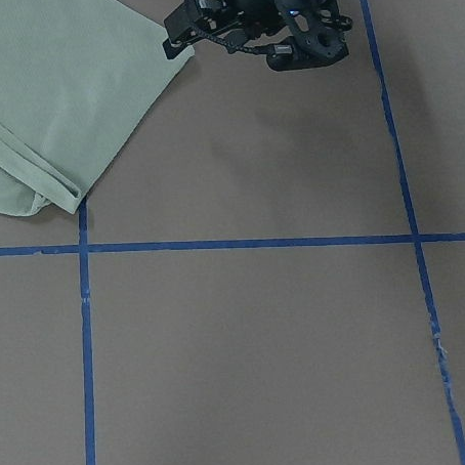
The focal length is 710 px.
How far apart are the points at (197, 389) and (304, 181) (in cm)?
28.6
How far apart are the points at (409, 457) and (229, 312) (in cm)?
23.7
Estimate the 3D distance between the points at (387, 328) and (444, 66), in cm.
38.0
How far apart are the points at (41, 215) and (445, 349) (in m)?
0.490
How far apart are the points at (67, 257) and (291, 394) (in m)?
0.294
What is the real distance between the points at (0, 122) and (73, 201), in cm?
15.1
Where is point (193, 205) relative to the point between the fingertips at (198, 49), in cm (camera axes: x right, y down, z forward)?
-0.2, 18.1, 5.0
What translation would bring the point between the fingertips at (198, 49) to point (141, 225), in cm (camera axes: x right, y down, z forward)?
-6.4, 20.5, 4.0
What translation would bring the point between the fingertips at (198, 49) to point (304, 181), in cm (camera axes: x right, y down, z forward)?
13.9, 15.4, 7.2
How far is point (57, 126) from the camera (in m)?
0.882
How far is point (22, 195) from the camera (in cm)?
85.1
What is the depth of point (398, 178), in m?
0.889
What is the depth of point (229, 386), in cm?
77.6
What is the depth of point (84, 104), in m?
0.898
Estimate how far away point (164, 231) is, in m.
0.845
